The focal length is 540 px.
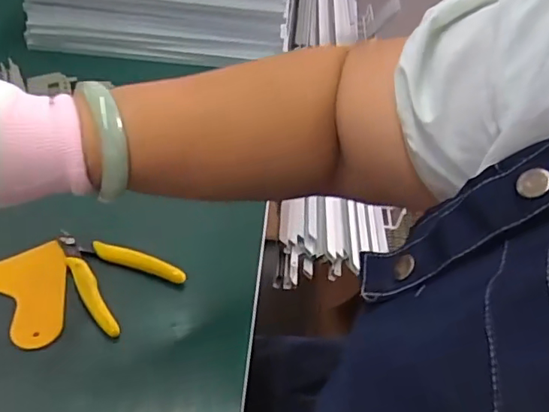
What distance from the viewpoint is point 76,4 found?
68.1 centimetres

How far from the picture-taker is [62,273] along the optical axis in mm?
463

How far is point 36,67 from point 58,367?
485 millimetres

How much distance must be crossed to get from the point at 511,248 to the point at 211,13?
1.795ft

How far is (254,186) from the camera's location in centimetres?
38.3

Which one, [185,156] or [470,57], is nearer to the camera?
[470,57]

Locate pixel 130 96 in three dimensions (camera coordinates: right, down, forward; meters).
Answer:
(-0.088, -0.067, 0.335)

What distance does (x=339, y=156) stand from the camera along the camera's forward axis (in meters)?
0.377

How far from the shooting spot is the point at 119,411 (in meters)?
0.387

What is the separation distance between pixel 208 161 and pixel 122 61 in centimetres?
43.2

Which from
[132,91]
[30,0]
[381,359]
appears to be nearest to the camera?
[381,359]

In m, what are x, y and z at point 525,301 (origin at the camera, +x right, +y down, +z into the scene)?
(0.094, 0.036, 0.201)

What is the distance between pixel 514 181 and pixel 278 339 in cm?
37.9

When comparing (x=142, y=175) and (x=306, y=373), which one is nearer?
(x=142, y=175)

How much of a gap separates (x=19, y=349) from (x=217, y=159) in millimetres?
217

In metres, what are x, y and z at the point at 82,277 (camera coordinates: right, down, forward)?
(-0.160, 0.059, 0.458)

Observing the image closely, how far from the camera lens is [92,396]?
39.2 centimetres

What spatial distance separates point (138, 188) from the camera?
0.352 m

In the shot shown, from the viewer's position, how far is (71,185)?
31.6cm

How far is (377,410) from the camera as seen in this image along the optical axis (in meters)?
0.248

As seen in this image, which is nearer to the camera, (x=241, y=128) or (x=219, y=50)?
(x=241, y=128)

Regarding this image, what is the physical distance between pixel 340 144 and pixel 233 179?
7.7 centimetres

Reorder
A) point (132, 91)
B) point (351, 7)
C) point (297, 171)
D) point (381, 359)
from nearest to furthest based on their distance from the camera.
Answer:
point (381, 359) → point (132, 91) → point (297, 171) → point (351, 7)
